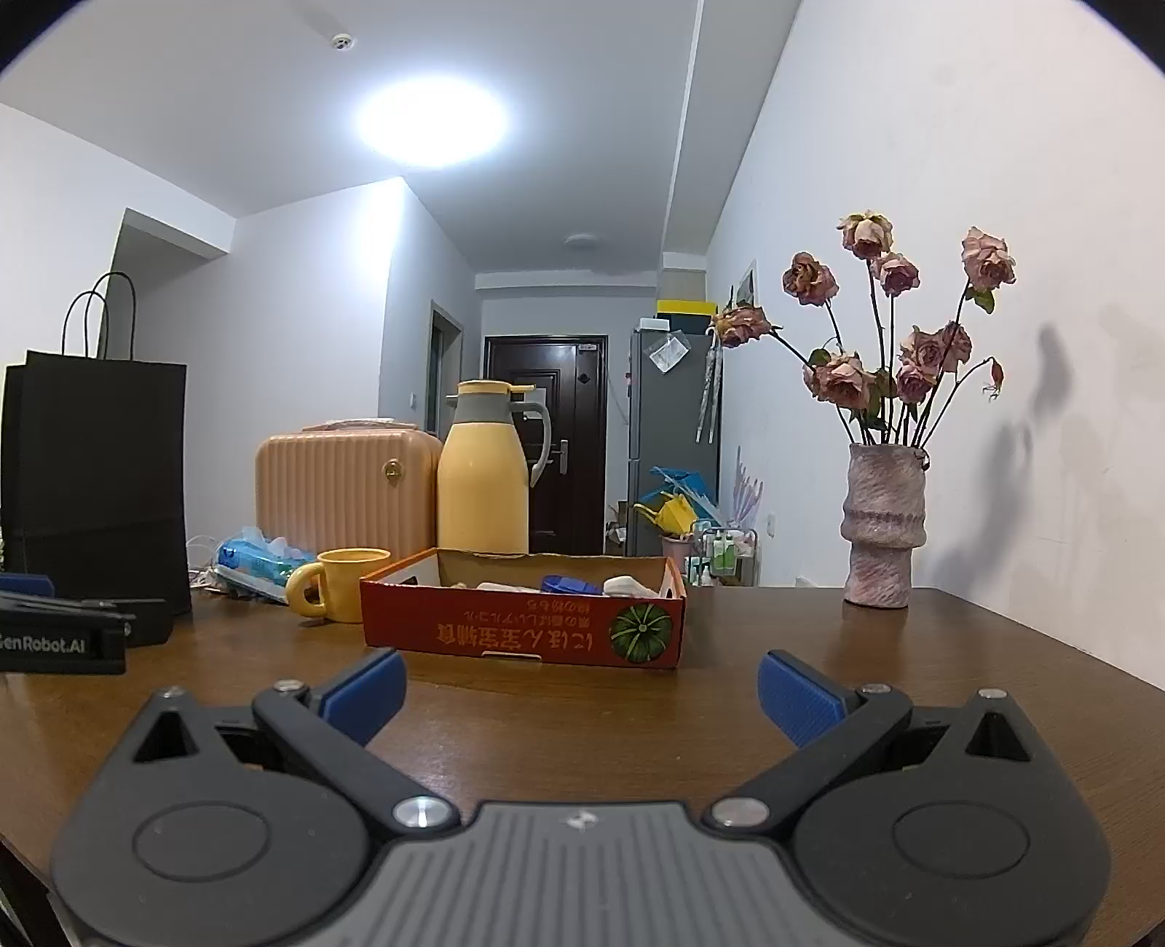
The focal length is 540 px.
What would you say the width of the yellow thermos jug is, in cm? About 15.0 centimeters across.
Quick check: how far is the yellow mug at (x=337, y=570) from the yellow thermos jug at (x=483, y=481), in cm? About 24.7 centimeters.
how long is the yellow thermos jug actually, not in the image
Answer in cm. Looks like 24.9 centimeters.
